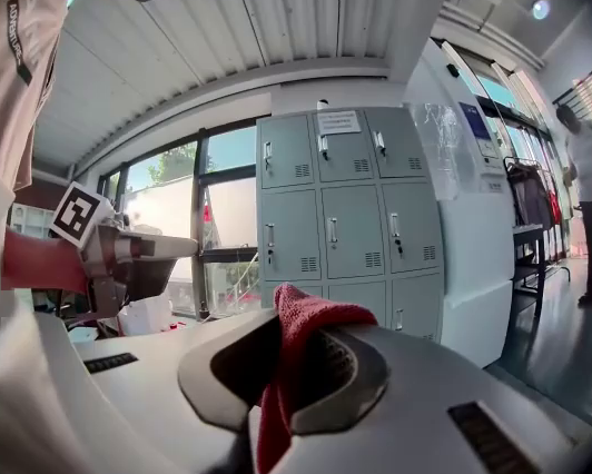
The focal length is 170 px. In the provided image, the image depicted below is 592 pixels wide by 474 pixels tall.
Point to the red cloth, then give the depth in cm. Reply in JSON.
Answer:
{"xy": [292, 353], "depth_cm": 8.6}

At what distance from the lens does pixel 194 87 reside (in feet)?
4.151

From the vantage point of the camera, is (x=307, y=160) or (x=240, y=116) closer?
(x=307, y=160)

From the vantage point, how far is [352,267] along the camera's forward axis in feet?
2.416

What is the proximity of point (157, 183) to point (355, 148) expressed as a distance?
2364 mm

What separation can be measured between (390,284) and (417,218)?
1.117ft

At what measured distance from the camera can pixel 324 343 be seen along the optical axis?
80mm

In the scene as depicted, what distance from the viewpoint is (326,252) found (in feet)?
2.468

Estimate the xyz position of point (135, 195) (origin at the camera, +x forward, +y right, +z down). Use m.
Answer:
(1.795, -2.312, -0.565)

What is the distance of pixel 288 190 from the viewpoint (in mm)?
784

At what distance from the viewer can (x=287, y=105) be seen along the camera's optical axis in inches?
51.26

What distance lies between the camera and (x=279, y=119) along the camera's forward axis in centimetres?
81.1

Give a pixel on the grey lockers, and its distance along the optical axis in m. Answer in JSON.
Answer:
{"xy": [341, 217], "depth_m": 0.752}

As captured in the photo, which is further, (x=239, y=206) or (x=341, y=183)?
(x=239, y=206)

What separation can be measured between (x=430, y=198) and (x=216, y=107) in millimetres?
2017

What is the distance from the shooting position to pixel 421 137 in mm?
738

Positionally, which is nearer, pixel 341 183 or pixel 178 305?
pixel 341 183

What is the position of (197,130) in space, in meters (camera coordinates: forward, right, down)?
(1.638, -1.204, -1.290)

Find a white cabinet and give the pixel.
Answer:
[472,231]

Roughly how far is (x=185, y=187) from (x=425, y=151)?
2.229m
